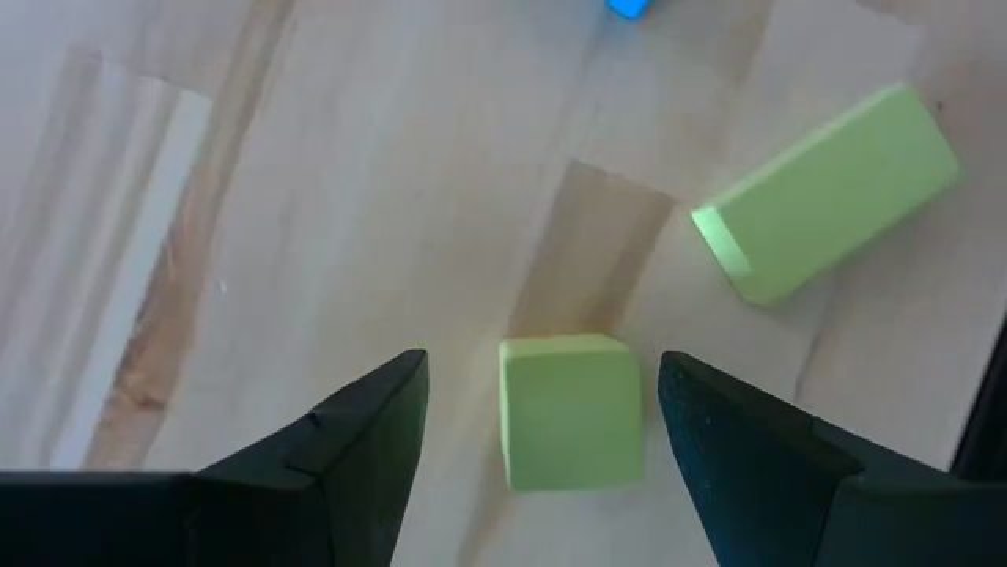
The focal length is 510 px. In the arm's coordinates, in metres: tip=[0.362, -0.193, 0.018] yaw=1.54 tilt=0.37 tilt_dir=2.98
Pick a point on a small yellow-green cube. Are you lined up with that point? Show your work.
Small yellow-green cube: pixel (570, 413)
Where the gripper would land: (554, 377)
Gap right in the image: about 0.004 m
Gap up in the image: about -0.008 m
Image right, in the arm's axes = (cos(yaw), sin(yaw)) = (cos(1.54), sin(1.54)) = (0.031, 1.000)
Image up, in the arm's axes = (-sin(yaw), cos(yaw)) = (-1.000, 0.031)
Move = gap right * image right + gap up * image up = 0.004 * (0.031, 1.000) + (-0.008) * (-1.000, 0.031) = (0.008, 0.004) m
Goal = tip + move = (0.362, -0.193) + (0.008, 0.004) = (0.370, -0.189) m
Length of the move = sqrt(0.008^2 + 0.004^2) = 0.009 m
Lined up (within 0.02 m)? 0.009 < 0.02, so yes
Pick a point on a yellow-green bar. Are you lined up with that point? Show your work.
Yellow-green bar: pixel (826, 192)
Where the gripper would land: (554, 377)
Gap right in the image: about 0.071 m
Gap up in the image: about 0.042 m
Image right, in the arm's axes = (cos(yaw), sin(yaw)) = (cos(1.54), sin(1.54)) = (0.031, 1.000)
Image up, in the arm's axes = (-sin(yaw), cos(yaw)) = (-1.000, 0.031)
Move = gap right * image right + gap up * image up = 0.071 * (0.031, 1.000) + 0.042 * (-1.000, 0.031) = (-0.040, 0.072) m
Goal = tip + move = (0.362, -0.193) + (-0.040, 0.072) = (0.322, -0.121) m
Length of the move = sqrt((-0.040)^2 + 0.072^2) = 0.082 m
Lined up (within 0.02 m)? 0.082 >= 0.02, so no
